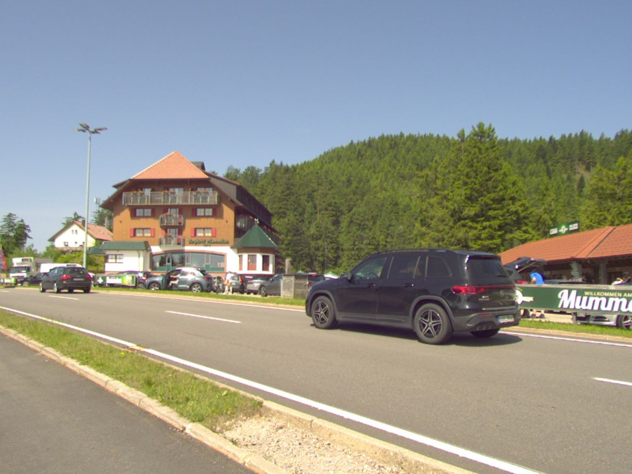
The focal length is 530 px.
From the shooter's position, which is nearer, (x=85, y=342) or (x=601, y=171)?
(x=85, y=342)

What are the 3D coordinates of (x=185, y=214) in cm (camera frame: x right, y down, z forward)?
(-1893, -315, 7570)

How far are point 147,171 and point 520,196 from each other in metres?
51.0

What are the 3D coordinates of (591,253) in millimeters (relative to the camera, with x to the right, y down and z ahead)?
(19049, 1156, 37121)

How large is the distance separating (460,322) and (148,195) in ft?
235

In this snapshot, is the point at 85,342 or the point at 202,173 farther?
the point at 202,173

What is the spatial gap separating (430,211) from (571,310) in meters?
63.6

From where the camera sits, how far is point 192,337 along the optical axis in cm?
984

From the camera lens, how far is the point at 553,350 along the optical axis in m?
8.53

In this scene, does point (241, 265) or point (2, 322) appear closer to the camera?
point (2, 322)

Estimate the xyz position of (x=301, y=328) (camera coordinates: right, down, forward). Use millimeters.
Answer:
(-342, 1966, 11560)

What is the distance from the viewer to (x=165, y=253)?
7537 cm

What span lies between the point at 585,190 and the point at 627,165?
13698mm

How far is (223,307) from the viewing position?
59.5ft

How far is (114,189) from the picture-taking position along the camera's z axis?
77693 mm

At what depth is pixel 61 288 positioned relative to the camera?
26.1 meters

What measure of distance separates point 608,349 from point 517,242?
2427 inches

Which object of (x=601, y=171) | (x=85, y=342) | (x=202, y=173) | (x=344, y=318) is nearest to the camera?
(x=85, y=342)

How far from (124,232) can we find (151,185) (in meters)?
7.87

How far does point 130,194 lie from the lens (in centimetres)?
7467

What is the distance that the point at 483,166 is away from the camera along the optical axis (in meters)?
64.2

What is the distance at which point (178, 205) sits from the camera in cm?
7470

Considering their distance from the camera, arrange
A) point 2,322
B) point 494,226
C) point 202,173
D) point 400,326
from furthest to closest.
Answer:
point 202,173 > point 494,226 > point 2,322 > point 400,326
